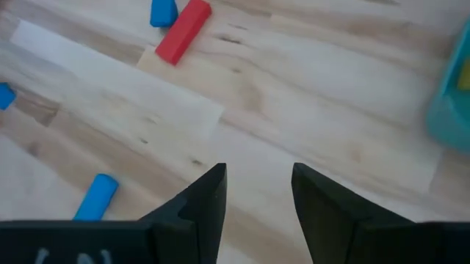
[INFO] jaw alignment to the red block @ (172,48) (cm): 10 to the left, 5 up
[INFO] sideways alignment to the blue bar @ (105,185) (cm): 17 to the left
[INFO] the red block @ (172,48) distance to camera (cm): 30
